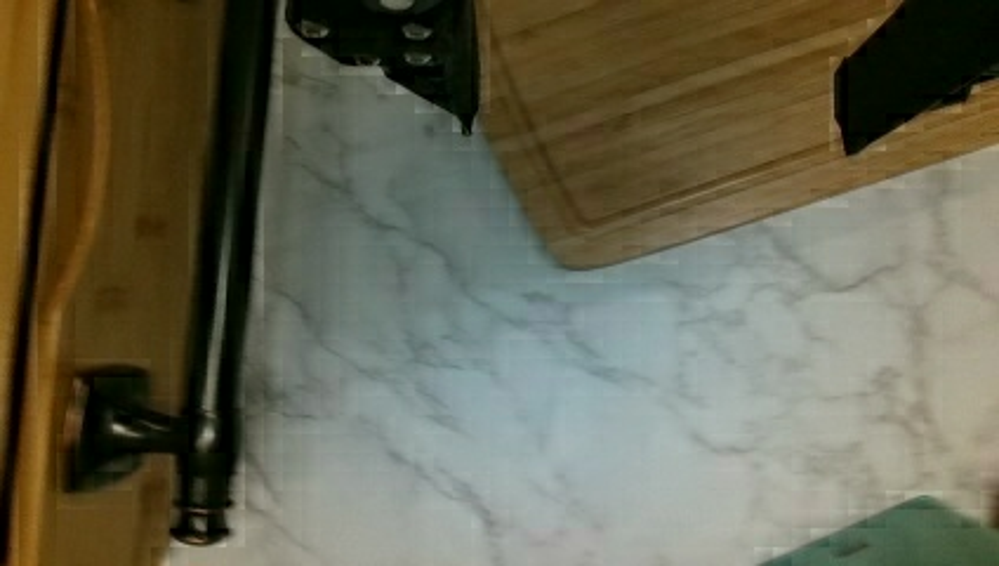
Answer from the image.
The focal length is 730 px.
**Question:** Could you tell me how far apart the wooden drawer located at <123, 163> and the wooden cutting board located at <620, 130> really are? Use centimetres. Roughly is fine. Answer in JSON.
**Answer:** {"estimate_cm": 23}

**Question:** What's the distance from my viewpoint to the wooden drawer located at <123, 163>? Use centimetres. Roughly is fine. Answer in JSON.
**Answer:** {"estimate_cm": 33}

